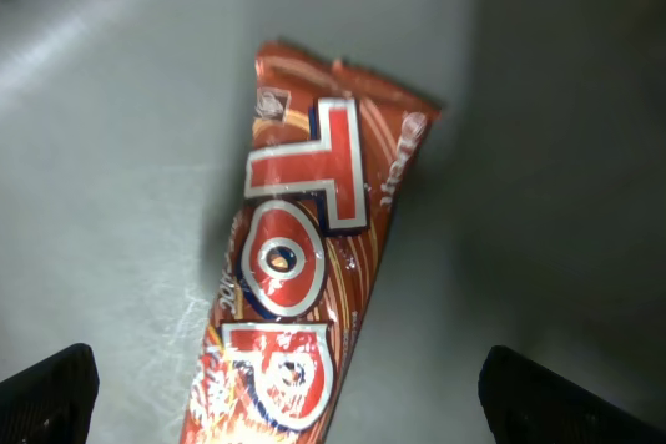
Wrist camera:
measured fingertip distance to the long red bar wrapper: 0.063 metres
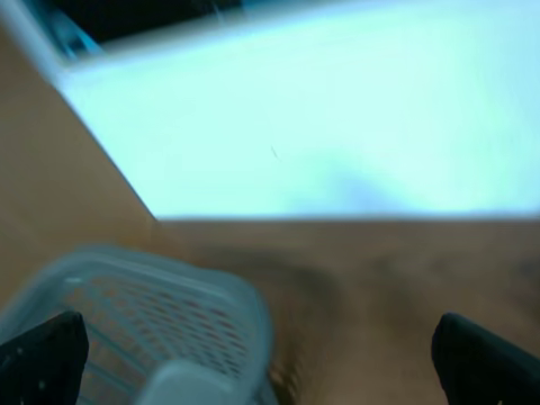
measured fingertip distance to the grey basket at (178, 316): 0.361 metres
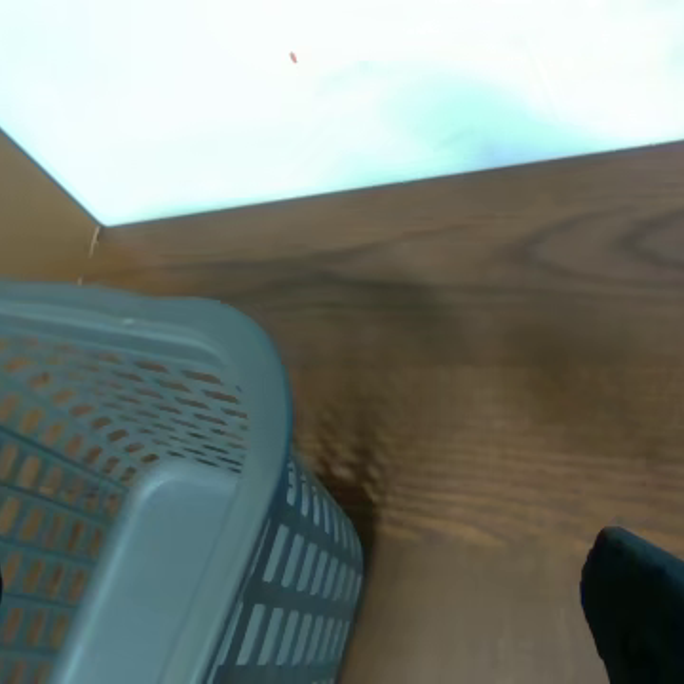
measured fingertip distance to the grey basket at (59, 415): 0.413 metres
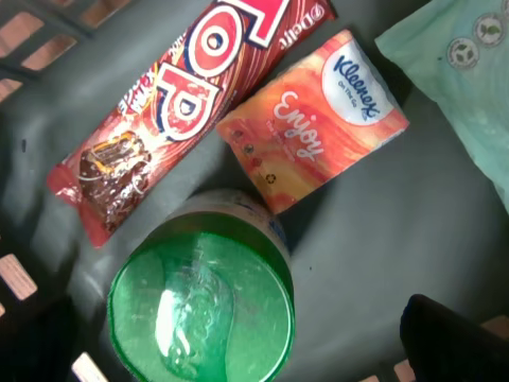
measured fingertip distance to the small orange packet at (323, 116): 0.096 metres
